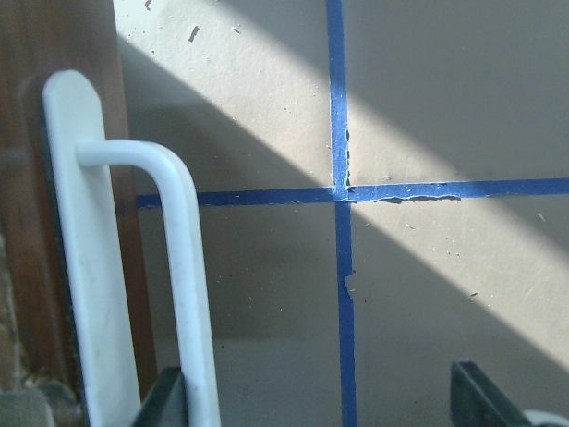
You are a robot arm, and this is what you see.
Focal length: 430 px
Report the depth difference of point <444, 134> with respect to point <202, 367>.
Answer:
About 13.4 centimeters further away.
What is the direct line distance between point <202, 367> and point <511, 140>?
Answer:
Straight line: 22.9 centimeters.
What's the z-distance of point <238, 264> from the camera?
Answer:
Around 29.2 centimeters.
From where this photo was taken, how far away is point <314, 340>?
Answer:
Maybe 29.2 centimeters.
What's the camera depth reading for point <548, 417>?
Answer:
Looks like 28.0 centimeters.
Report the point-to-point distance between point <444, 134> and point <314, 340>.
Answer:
15.9 centimeters or so.
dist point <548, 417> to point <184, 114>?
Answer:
That's roughly 31.2 centimeters.
